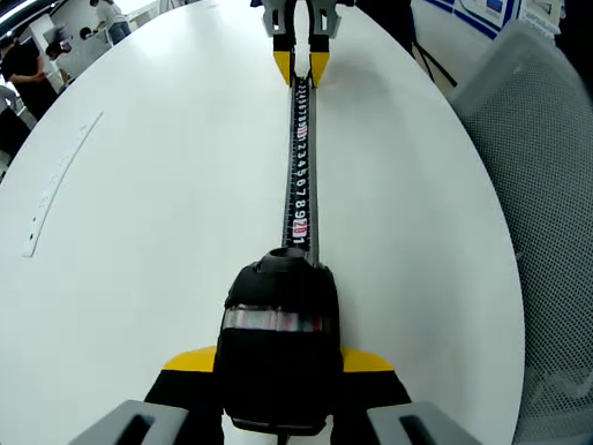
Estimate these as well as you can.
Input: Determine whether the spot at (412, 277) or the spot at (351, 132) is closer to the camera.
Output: The closer one is the spot at (412, 277).
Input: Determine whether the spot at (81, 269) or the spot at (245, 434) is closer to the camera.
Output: The closer one is the spot at (245, 434).
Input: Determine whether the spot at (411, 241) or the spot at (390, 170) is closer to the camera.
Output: The closer one is the spot at (411, 241).
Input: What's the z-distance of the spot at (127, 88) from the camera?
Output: Depth: 0.353 m.
